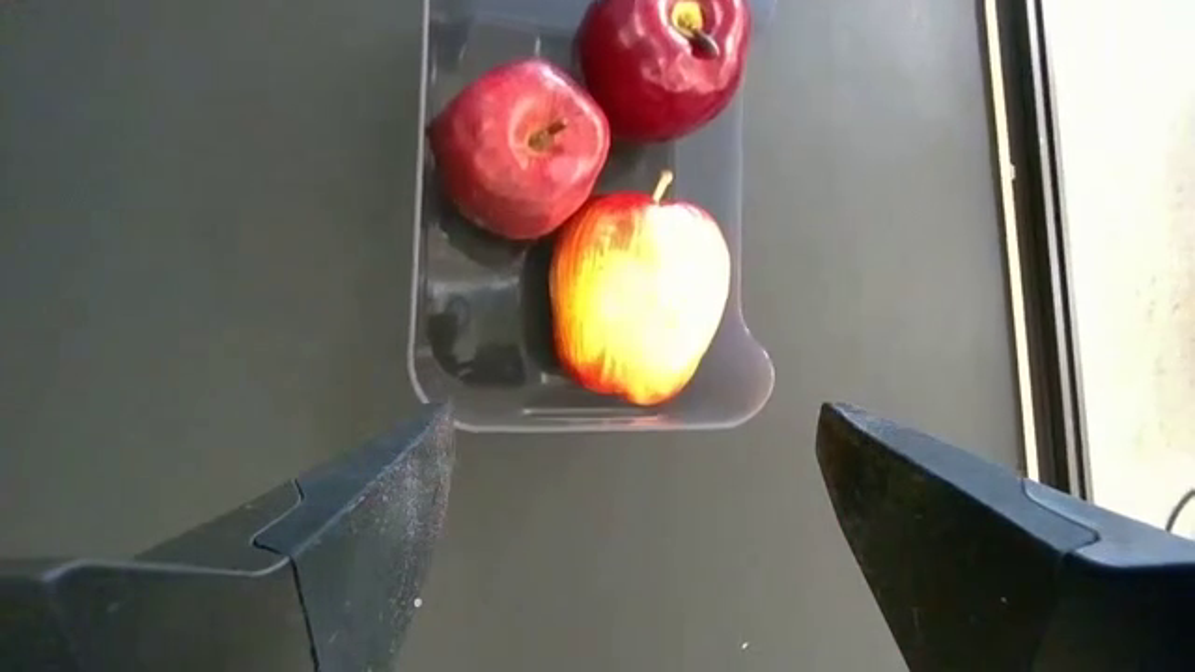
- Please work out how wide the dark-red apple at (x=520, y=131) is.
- Edge to edge, the dark-red apple at (x=520, y=131) spans 6.5 centimeters.
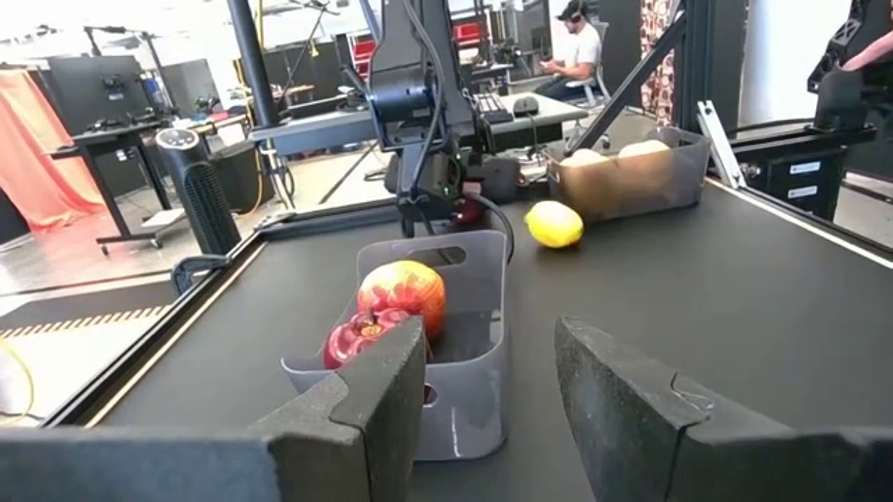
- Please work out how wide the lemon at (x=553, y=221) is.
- Edge to edge, the lemon at (x=553, y=221) spans 6.6 centimeters.
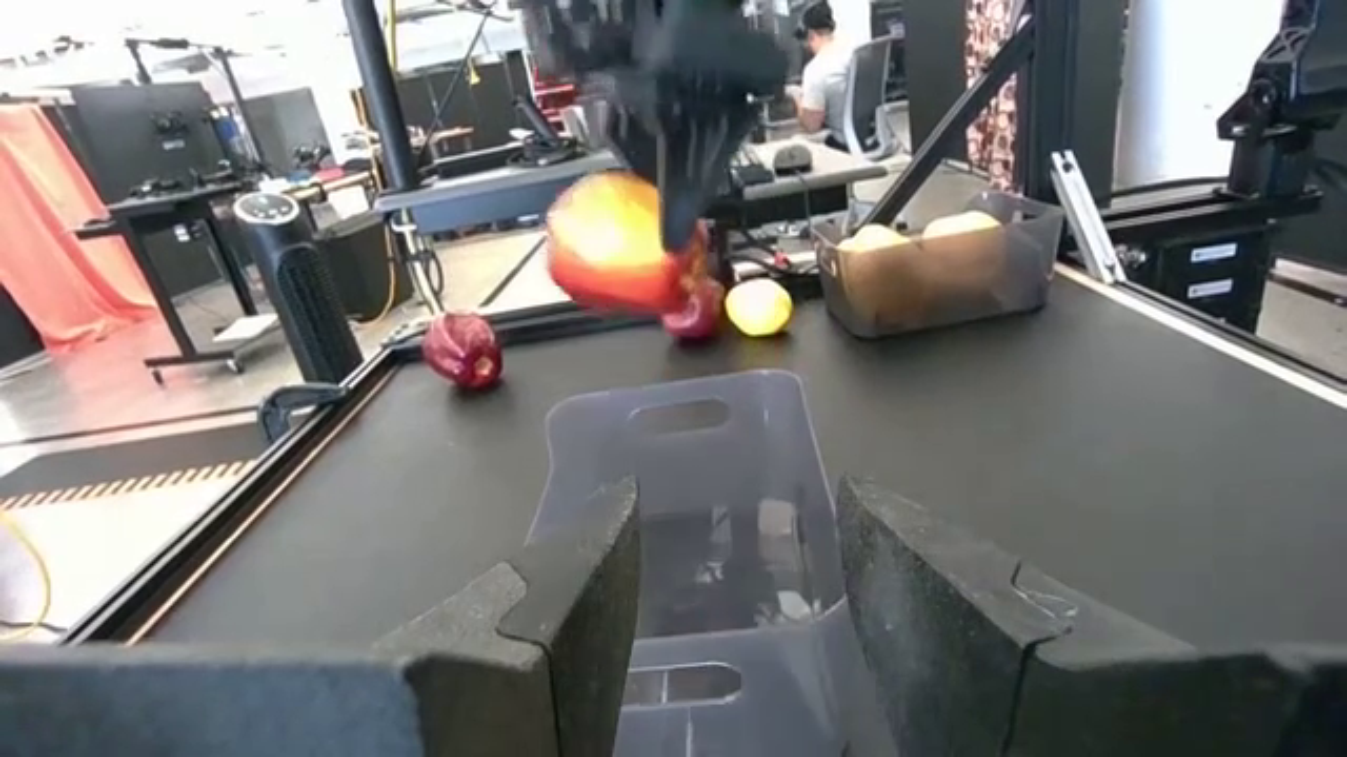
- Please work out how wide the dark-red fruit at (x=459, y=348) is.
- Edge to edge, the dark-red fruit at (x=459, y=348) spans 7.4 centimeters.
